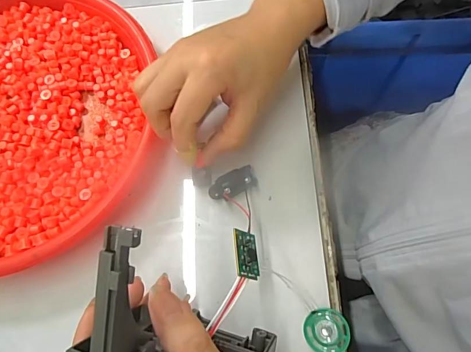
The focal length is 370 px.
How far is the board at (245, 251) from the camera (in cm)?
21.9
